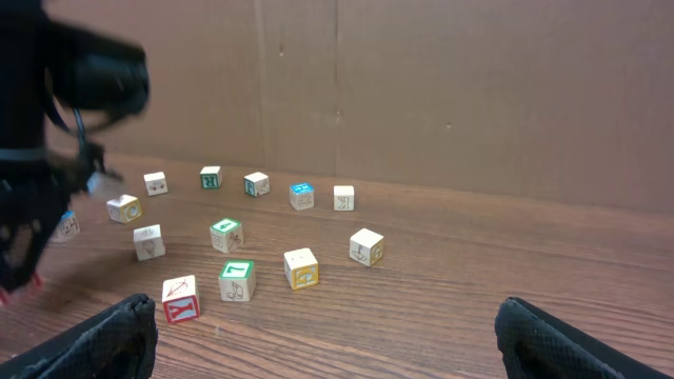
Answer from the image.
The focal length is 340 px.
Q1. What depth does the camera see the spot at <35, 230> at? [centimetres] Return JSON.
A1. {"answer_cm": 28.4}

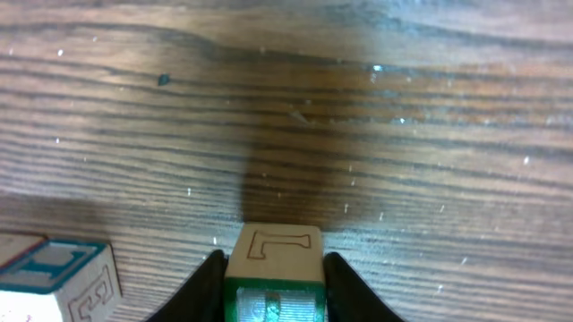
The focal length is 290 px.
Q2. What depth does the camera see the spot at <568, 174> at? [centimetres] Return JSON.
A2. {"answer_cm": 9.2}

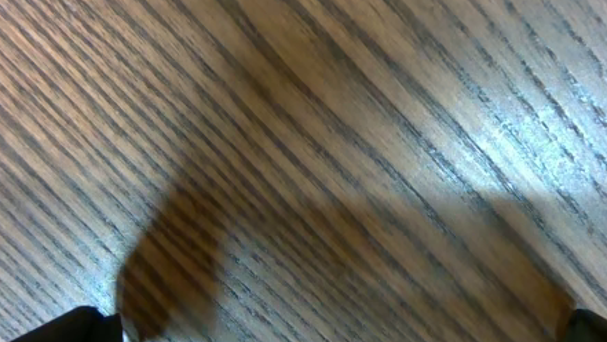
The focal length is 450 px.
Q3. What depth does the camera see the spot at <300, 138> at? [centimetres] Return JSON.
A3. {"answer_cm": 8.9}

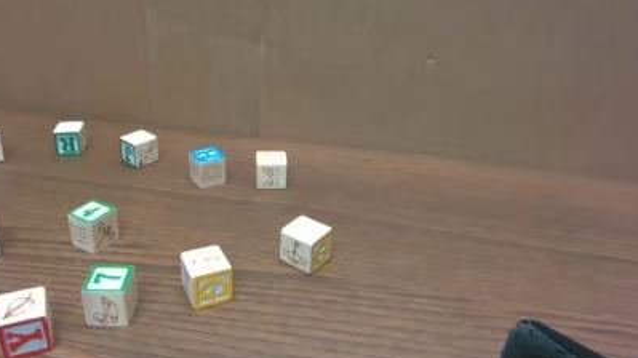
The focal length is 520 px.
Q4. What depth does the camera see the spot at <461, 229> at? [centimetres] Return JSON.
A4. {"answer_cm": 48.3}

